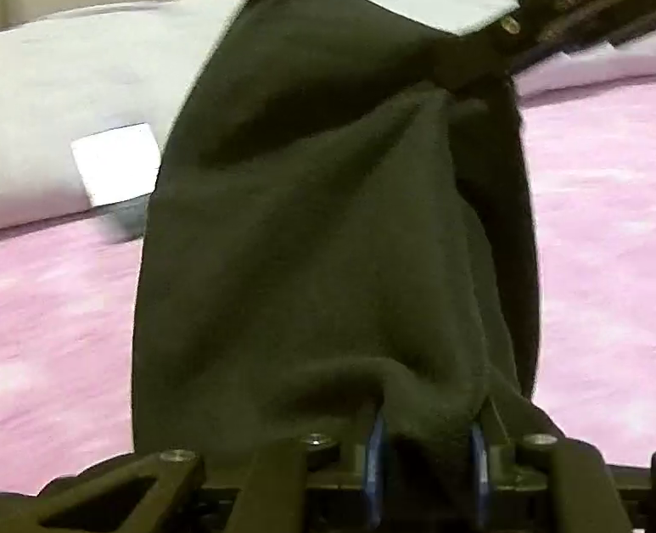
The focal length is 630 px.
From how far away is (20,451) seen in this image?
50.3 cm

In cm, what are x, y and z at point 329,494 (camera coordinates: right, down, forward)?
(-0.1, 3.5, 9.4)

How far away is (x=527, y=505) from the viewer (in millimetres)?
89

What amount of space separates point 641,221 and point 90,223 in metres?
0.743

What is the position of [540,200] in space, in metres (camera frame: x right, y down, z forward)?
(0.292, -0.092, 0.840)

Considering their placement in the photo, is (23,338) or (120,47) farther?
(120,47)

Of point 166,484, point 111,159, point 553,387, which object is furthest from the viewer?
point 111,159

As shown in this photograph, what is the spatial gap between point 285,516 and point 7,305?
68.3 centimetres

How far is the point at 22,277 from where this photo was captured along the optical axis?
2.281ft

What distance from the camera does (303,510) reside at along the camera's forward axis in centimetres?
8.3

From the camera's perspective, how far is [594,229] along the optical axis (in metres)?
0.779

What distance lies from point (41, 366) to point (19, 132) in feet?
1.144

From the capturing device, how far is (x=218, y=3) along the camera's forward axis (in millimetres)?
1118

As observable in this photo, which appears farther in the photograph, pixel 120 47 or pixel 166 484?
pixel 120 47

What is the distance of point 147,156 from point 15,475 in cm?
46.9

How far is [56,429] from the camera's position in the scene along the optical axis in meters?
0.527

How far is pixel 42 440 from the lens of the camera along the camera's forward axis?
51.5 cm

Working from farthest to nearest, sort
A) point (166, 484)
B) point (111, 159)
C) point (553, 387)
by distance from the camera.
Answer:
point (111, 159)
point (553, 387)
point (166, 484)

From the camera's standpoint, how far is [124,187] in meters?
0.800

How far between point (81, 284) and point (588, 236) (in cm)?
62.6

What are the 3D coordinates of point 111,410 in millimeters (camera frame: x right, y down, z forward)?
(-202, 130, 551)

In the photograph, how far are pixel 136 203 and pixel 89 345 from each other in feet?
0.830
